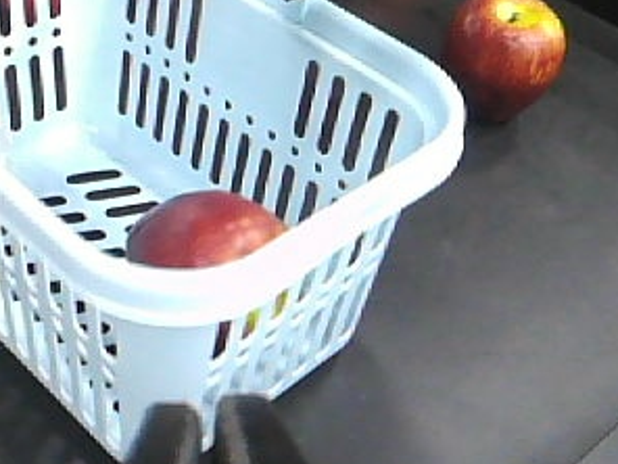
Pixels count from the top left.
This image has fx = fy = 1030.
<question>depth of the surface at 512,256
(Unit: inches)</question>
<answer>About 23.5 inches</answer>
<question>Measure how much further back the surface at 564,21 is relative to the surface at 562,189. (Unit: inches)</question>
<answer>About 5.9 inches</answer>
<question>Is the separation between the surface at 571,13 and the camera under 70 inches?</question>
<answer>Yep</answer>
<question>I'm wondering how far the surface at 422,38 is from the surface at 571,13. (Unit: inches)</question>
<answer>About 5.2 inches</answer>
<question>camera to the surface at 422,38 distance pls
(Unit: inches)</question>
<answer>About 29.7 inches</answer>
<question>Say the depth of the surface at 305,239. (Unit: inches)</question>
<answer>About 14.5 inches</answer>
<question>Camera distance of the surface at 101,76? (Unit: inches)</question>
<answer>About 23.3 inches</answer>
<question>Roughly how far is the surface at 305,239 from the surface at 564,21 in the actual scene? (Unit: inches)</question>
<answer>About 19.5 inches</answer>
